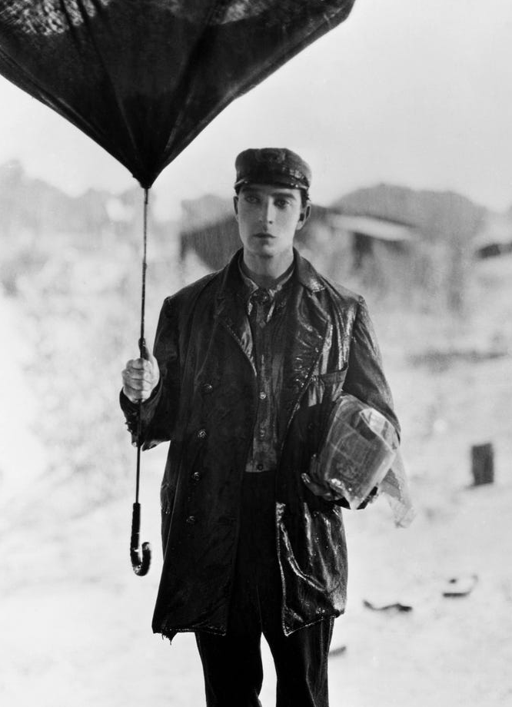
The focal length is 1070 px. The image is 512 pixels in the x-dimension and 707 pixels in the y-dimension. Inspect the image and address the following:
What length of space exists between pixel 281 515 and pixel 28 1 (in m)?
1.43

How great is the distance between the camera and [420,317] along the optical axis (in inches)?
112

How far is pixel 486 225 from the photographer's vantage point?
9.26ft

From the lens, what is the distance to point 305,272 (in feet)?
9.15

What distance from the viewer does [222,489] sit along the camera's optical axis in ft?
8.77

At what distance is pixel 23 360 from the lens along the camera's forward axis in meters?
2.97

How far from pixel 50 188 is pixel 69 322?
0.37 meters

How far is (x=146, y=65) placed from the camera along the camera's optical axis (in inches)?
105

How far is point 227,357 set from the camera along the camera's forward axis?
107 inches

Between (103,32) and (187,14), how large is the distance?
0.70ft

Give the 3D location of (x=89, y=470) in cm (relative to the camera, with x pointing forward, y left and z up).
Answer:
(296, 46, -33)

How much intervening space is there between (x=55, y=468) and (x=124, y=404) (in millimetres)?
356

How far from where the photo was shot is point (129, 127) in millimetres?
2666

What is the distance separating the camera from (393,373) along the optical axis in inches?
111

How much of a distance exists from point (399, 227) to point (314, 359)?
439 millimetres

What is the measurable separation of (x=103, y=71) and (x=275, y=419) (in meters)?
0.96

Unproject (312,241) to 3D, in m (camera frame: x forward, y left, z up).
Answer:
(2.85, -0.15, 0.29)

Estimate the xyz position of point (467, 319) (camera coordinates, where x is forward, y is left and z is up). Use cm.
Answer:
(284, -56, 9)
